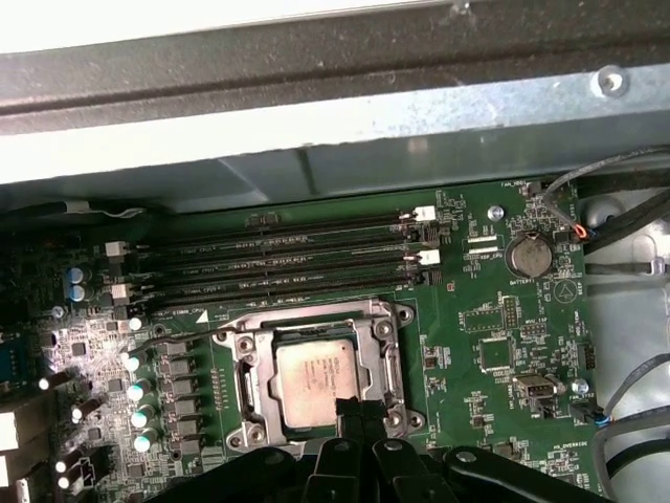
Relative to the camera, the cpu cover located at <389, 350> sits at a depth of 0.21 meters.
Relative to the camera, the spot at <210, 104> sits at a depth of 0.06 meters.
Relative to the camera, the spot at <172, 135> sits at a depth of 0.06 meters.
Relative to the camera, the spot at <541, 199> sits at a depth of 0.21 meters.
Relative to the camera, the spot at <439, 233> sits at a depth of 0.21 meters.
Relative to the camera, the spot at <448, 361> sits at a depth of 0.21 meters.
